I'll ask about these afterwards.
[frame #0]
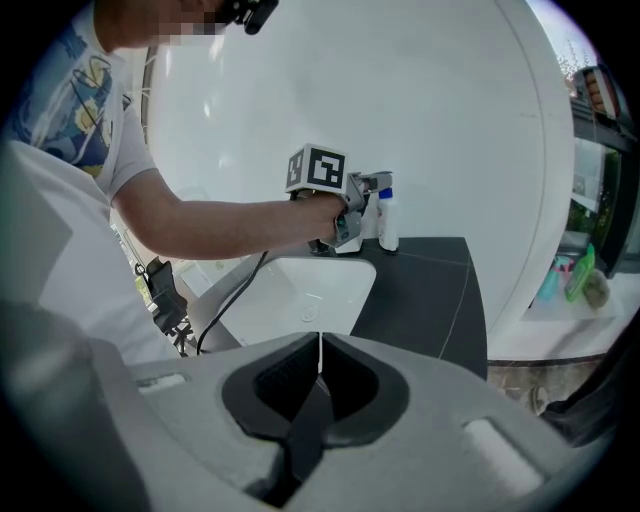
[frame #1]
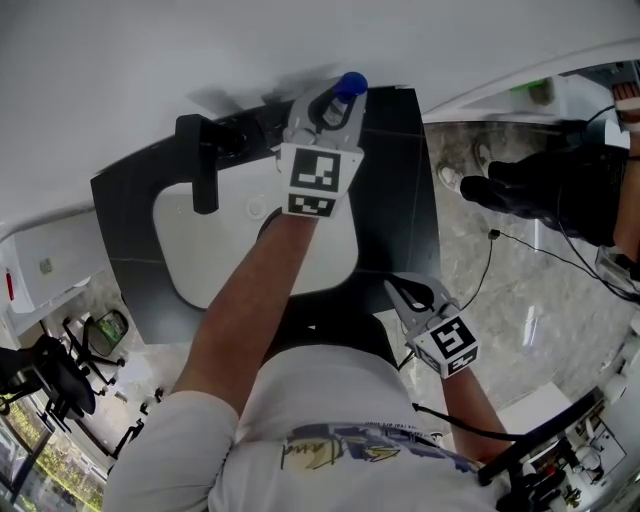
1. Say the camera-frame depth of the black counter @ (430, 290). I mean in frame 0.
22.0 centimetres.
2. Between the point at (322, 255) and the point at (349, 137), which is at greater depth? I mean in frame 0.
The point at (322, 255).
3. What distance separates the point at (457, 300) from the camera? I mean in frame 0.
18.1 centimetres.
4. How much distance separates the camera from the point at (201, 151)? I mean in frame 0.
57.9 centimetres.
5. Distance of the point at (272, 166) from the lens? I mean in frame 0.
45.8 centimetres.
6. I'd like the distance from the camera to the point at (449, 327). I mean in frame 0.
15.8 centimetres.
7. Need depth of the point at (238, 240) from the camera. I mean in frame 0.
17.3 centimetres.
